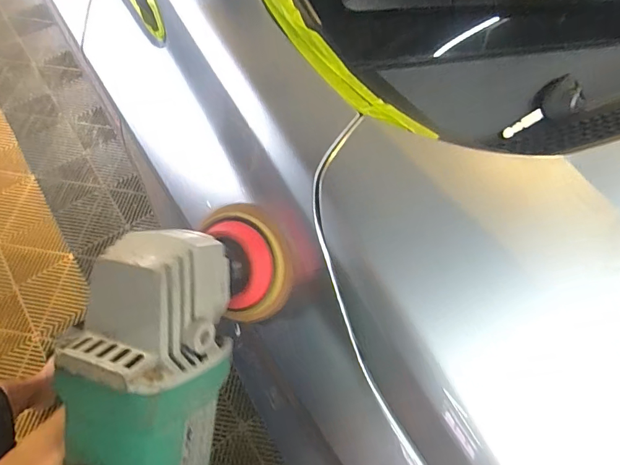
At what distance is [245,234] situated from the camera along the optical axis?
1.127 ft

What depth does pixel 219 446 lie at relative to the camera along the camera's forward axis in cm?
116.2

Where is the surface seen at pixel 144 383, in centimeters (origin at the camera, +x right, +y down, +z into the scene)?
(-8.9, 8.1, 22.1)

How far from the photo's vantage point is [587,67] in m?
0.393

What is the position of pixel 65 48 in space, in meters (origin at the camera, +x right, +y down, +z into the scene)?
(-1.060, -0.800, 1.795)

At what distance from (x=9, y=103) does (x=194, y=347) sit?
191.2 cm

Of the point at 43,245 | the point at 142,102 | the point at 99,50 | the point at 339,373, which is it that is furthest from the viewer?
the point at 43,245

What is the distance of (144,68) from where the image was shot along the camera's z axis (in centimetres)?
116.0

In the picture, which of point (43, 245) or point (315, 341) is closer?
point (315, 341)

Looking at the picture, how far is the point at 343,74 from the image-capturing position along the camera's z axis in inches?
12.49

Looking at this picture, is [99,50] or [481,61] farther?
[99,50]

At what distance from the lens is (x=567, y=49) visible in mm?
390

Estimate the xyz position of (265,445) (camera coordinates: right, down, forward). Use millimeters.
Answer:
(-123, 595, 1153)

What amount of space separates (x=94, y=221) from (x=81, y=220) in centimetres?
4.4

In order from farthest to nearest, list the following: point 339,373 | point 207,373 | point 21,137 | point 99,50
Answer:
point 21,137 > point 99,50 > point 339,373 > point 207,373

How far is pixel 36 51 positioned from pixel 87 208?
2.915 feet

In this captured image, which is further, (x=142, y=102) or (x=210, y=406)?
(x=142, y=102)

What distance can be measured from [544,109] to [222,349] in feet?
1.171

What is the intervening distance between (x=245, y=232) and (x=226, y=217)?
0.022 m

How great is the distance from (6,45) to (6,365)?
1.395m

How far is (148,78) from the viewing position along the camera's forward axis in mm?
1176

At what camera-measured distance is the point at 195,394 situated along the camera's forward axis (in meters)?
0.247

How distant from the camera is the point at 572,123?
385 millimetres
